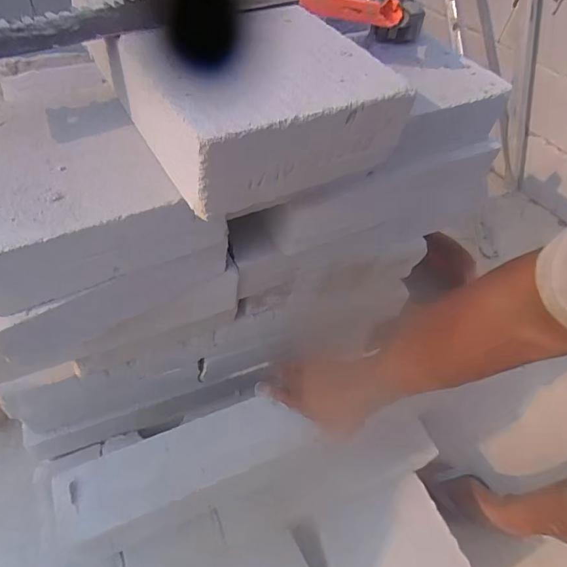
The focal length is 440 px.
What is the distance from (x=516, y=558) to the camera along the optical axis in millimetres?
929

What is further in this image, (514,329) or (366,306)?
(366,306)

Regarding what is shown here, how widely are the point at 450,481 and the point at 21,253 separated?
91.9 centimetres

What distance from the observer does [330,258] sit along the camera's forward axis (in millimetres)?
588

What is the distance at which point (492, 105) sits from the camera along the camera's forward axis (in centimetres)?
52.8

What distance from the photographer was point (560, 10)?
1373 mm

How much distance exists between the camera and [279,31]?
37.4 cm

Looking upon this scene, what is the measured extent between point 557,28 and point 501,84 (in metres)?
1.190

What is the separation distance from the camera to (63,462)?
0.707 m

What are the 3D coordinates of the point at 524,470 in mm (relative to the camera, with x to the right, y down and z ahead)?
(545, 420, 1112)

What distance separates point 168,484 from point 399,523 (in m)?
0.460

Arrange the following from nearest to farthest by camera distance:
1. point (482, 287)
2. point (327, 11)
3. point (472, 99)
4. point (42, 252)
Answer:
point (42, 252) → point (482, 287) → point (327, 11) → point (472, 99)

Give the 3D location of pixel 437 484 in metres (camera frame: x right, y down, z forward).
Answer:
(0.292, 0.384, 0.928)

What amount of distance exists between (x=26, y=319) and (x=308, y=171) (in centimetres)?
26.1

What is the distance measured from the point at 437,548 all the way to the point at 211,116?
0.785 metres

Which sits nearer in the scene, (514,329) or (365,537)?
(514,329)

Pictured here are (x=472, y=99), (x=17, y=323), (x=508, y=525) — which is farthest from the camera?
(x=508, y=525)

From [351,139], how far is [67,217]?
0.762 ft

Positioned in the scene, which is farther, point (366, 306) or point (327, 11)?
point (366, 306)

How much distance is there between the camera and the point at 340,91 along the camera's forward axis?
12.92 inches

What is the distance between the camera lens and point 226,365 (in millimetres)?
710

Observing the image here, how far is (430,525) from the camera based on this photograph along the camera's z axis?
2.607 feet

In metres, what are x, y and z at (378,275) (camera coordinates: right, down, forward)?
(0.142, -0.017, 0.695)
